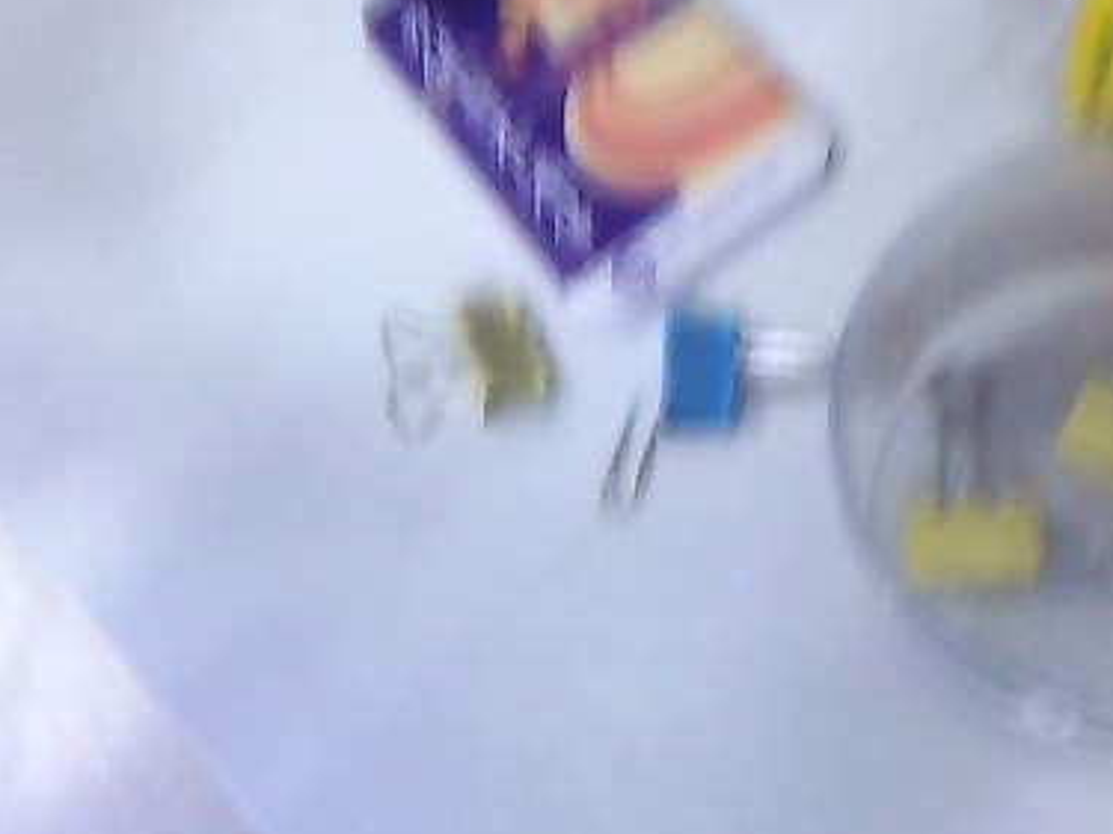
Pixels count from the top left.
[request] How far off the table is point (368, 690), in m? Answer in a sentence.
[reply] Its height is 0.000 m.
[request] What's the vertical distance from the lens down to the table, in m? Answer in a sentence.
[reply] The camera is at 0.260 m.
